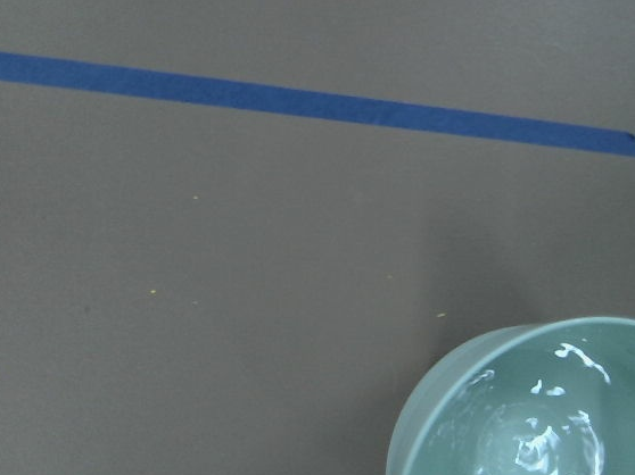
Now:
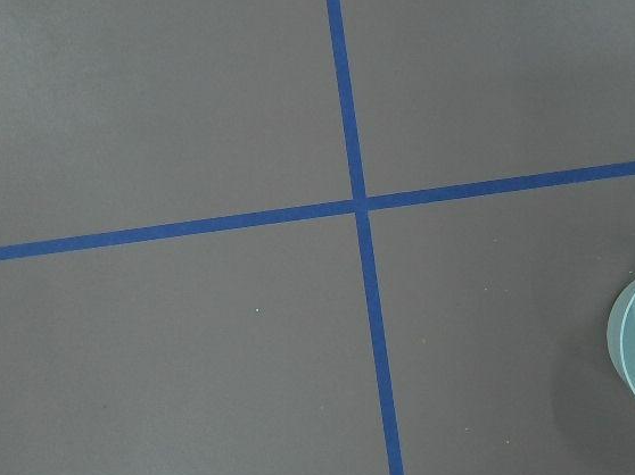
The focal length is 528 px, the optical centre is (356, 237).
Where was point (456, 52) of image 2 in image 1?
out of view
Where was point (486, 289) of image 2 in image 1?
[169, 289]
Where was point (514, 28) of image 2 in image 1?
out of view
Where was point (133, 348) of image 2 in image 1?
out of view
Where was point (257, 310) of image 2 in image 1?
out of view
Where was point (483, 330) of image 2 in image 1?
[143, 369]
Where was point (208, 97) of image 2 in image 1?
out of view
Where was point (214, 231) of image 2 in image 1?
out of view
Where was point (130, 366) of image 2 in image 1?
out of view
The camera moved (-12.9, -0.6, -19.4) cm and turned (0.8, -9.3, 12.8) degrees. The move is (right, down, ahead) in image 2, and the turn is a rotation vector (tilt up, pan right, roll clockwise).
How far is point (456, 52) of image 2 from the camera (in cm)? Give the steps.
Same point in image 1: out of view, so can't triangulate
Depth ~ 40.0 cm
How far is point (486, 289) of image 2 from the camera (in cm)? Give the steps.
Same point in image 1: (169, 289)
Lens distortion: small
Corrected for the turn = (169, 289) rotated by (-0.8, 9.3, -12.8) degrees = (276, 323)
Disparity in x = 276 - 486 = -210 px
Pixels from centre = 276 - 356 = -80 px
Depth = (focal length * move right - pixels from centre * move ahead) / disparity = (528 * (-12.9) - (-80) * (-19.4)) / (-210) = (-6811.2 - 1552) / (-210) = -8363.2 / (-210) = 39.8 cm
